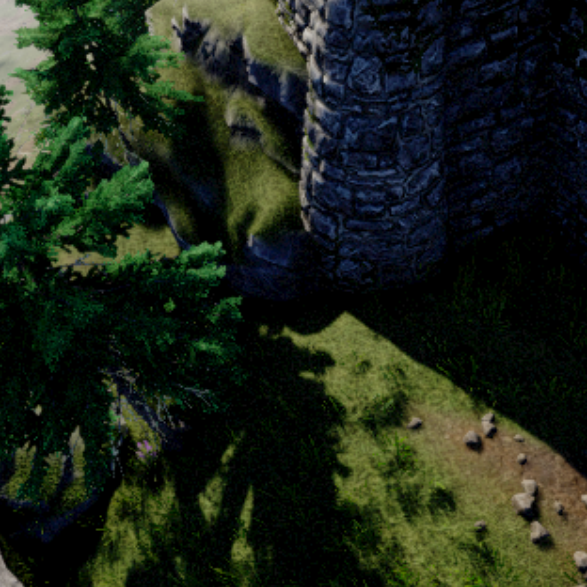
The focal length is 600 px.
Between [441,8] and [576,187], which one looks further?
[576,187]

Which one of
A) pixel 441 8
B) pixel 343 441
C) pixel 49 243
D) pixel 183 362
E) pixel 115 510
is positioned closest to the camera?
pixel 49 243

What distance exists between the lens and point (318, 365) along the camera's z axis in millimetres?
14508

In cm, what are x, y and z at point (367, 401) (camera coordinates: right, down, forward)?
(138, 208, 1350)

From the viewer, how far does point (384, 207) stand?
13707mm

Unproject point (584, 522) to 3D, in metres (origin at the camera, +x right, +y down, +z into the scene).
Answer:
(4.37, 3.40, 11.37)

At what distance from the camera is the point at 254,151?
1645 cm

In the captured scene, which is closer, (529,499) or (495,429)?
(529,499)

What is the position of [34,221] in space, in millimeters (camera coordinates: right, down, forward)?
(-3267, -898, 7143)

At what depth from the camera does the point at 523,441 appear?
12199mm

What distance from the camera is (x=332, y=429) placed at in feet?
43.8

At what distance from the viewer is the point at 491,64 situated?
1298 cm

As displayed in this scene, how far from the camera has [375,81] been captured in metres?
11.9

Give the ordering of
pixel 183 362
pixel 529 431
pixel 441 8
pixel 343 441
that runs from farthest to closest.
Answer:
1. pixel 343 441
2. pixel 529 431
3. pixel 441 8
4. pixel 183 362

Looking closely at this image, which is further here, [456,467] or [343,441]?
[343,441]

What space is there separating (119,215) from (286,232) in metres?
7.04

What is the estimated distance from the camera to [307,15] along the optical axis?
44.5ft

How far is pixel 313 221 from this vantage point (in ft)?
48.6

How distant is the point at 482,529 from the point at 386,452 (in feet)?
6.46

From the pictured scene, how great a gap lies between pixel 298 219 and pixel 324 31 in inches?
196

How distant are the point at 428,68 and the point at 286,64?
12.4ft

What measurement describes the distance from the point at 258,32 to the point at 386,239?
21.1 ft

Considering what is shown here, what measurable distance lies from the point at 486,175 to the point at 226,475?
29.0 ft
